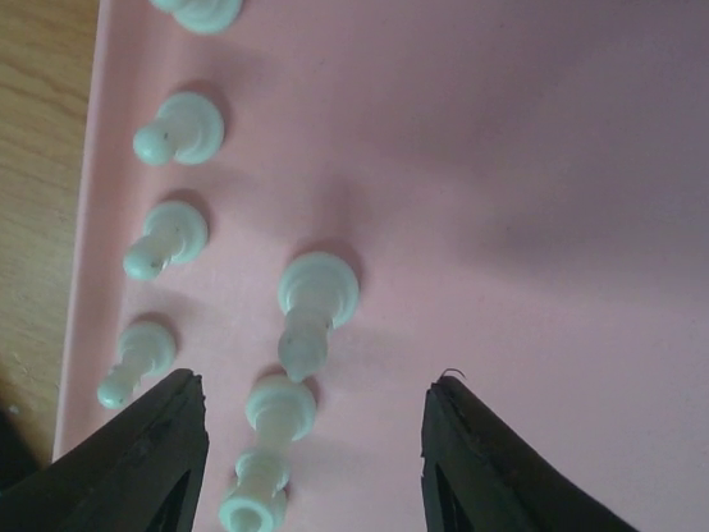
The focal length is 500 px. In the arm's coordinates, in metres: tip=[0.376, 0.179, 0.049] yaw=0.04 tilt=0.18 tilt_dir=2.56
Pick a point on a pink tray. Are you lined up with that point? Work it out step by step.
Pink tray: pixel (472, 109)
Where the gripper would land: (336, 327)
Gap right in the image ≈ 0.028 m
Gap up in the image ≈ 0.051 m
Image right, in the arm's axes = (cos(yaw), sin(yaw)) = (cos(0.04), sin(0.04)) = (0.999, 0.040)
Image up, in the arm's axes = (-sin(yaw), cos(yaw)) = (-0.040, 0.999)
Move = gap right × image right + gap up × image up = 0.028 × (0.999, 0.040) + 0.051 × (-0.040, 0.999) = (0.026, 0.052) m
New position = tip + move = (0.376, 0.179) + (0.026, 0.052) = (0.402, 0.231) m
Distance to move = √(0.026² + 0.052²) = 0.058 m
Lined up (within 0.02 m)? 0.058 ≥ 0.02, so no
